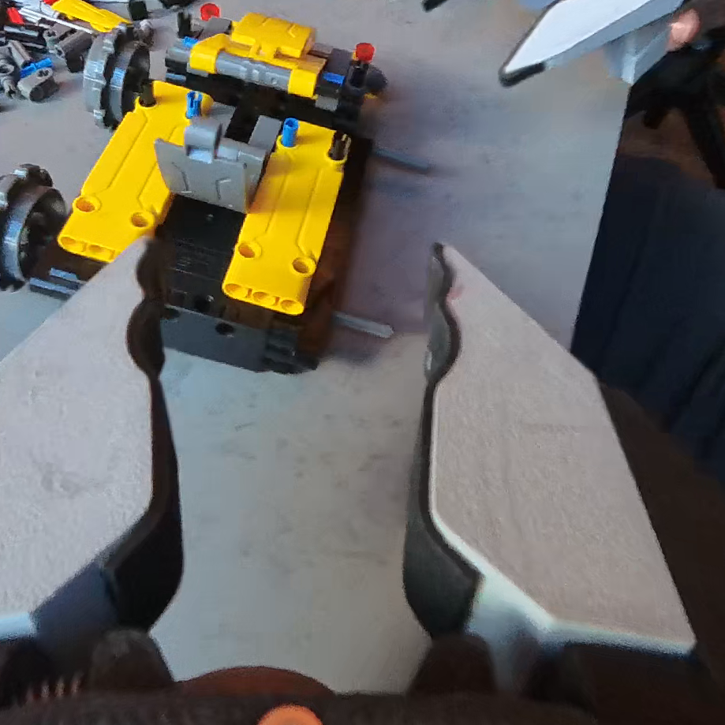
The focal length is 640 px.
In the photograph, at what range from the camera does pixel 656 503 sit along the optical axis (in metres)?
0.080

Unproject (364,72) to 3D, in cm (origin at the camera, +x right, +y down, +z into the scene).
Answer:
(-0.1, -10.6, 22.1)

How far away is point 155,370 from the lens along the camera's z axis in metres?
0.106

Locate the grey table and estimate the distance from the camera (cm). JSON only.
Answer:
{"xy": [483, 121], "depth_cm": 27.2}

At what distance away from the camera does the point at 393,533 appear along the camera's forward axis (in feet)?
0.585

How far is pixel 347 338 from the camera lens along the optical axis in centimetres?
20.7

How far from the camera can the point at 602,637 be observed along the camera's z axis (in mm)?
67

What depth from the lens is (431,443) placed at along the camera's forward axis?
0.281ft

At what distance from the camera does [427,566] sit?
0.076 metres

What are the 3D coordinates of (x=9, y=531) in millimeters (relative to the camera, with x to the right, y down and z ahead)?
(-40, 19, 69)

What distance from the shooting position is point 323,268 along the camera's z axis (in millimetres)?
200
